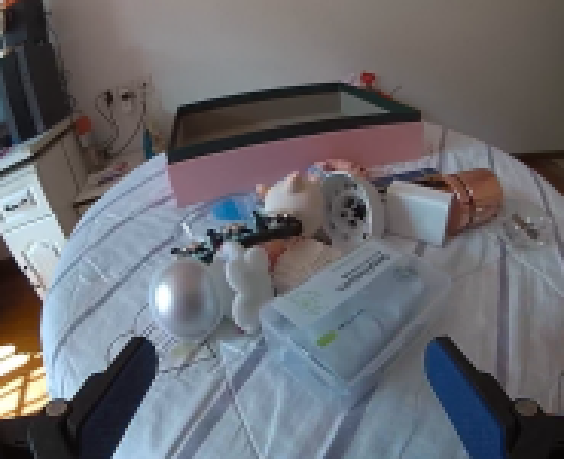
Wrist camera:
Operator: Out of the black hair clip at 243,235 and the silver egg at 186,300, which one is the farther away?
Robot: black hair clip
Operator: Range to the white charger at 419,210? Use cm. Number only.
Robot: 22.2
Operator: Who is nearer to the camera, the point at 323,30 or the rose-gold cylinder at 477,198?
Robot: rose-gold cylinder at 477,198
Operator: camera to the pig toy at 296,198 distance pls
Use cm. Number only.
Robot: 20.3
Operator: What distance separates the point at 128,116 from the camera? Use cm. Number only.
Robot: 130.9
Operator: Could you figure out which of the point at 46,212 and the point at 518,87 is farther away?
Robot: point at 518,87
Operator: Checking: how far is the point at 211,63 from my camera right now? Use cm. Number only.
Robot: 130.1
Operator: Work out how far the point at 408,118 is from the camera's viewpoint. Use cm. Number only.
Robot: 32.9
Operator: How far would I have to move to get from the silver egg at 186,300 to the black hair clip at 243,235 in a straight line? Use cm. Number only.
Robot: 5.3
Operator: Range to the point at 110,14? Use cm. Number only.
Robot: 104.4
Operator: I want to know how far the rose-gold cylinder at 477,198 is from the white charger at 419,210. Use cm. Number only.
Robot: 5.2
